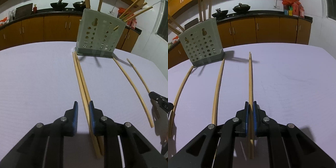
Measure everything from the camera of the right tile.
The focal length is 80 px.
**How far is pixel x=188, y=60 located from the lavender desk at x=289, y=77?
1. 0.455 m
2. 0.283 m
3. 0.175 m**
1

**Tell me the depth offset from the lavender desk at x=289, y=77 to pixel x=229, y=42.
1. 0.658 m
2. 0.430 m
3. 0.281 m
4. 1.006 m**
4

**In terms of distance from the camera, does the perforated grey holder at x=202, y=44 exceed pixel x=289, y=126?
1. No
2. Yes**
2

**Could you work out the distance between pixel x=199, y=49 and pixel x=307, y=58?
1. 0.366 m
2. 0.531 m
3. 0.252 m
4. 0.769 m**
1

